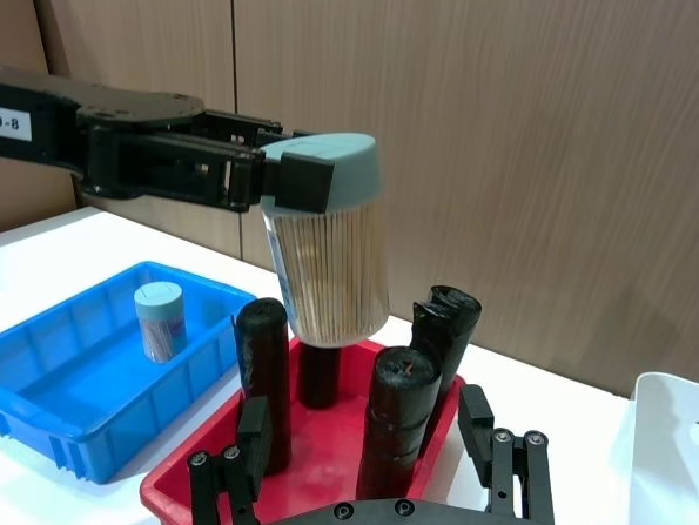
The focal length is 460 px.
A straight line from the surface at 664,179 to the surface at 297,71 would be 43 centimetres long.
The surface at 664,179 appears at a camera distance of 44 centimetres.
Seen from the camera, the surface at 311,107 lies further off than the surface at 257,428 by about 45 centimetres.
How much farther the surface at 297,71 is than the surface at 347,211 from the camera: 42 centimetres.
